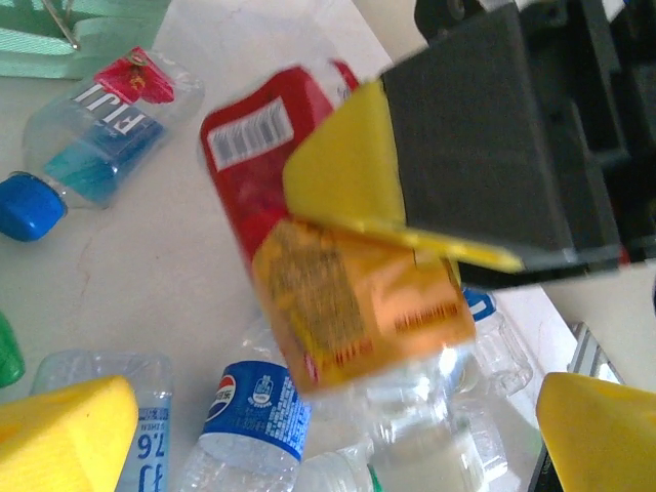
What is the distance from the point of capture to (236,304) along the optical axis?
0.944 feet

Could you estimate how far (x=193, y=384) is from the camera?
0.24 metres

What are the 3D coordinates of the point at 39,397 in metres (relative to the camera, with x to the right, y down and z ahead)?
(-0.058, 0.030, 0.080)

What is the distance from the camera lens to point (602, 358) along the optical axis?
0.63 meters

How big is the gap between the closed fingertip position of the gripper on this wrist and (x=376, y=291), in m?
0.03

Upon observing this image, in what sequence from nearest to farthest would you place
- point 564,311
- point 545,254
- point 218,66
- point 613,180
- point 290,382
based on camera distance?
point 545,254, point 613,180, point 290,382, point 218,66, point 564,311

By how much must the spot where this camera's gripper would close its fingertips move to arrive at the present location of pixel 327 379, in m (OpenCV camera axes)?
(-0.002, 0.000, 0.010)

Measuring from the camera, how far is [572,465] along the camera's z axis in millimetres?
82

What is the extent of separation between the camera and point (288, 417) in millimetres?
212

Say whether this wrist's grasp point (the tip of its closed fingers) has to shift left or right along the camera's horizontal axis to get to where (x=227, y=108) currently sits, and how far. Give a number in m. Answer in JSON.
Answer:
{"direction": "left", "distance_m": 0.032}

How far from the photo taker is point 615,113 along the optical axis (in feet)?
0.29

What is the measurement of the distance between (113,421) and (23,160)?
0.23m

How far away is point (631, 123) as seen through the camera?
8.7 cm

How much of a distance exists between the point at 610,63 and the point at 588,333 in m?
0.68

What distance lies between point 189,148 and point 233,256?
9.8cm

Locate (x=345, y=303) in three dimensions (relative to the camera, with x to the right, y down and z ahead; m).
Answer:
(0.004, 0.015, 0.103)

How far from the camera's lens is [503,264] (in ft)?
0.30

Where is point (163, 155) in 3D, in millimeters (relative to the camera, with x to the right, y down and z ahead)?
(-126, -69, 306)

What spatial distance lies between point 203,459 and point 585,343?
0.63 m

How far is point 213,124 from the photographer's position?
121 millimetres

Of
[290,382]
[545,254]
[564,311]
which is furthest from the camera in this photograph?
[564,311]

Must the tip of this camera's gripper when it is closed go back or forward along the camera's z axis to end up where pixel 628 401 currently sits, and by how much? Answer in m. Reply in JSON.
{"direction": "back", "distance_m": 0.019}

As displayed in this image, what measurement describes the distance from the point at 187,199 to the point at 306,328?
0.23 meters

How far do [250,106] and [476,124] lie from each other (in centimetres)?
6.5

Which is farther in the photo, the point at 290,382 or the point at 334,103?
the point at 290,382

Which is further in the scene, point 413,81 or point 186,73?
point 186,73

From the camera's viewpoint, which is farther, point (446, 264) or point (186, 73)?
point (186, 73)
